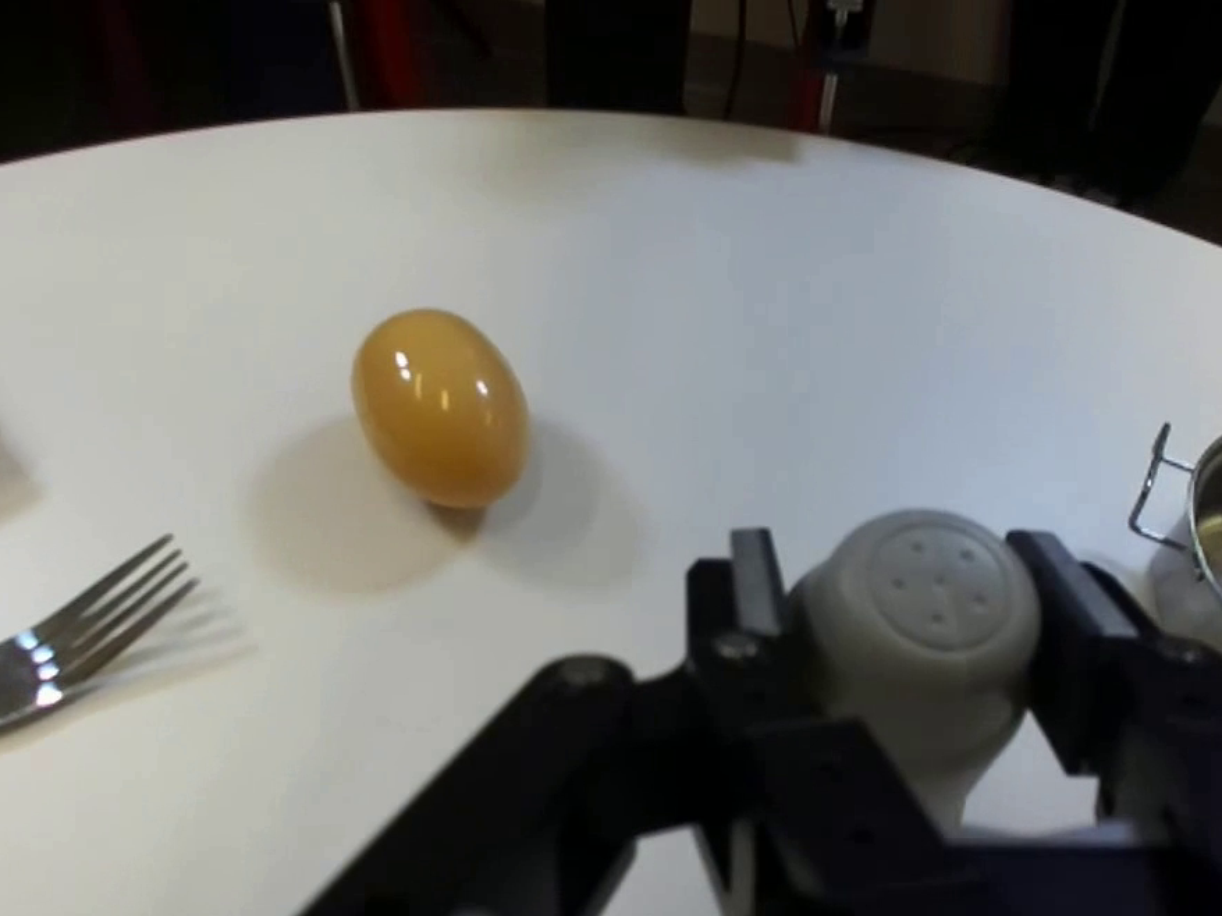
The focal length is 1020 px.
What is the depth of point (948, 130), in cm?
176.3
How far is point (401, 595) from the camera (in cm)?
27.4
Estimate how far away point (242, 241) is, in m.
0.354
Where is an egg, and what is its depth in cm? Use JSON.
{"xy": [436, 386], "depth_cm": 26.5}
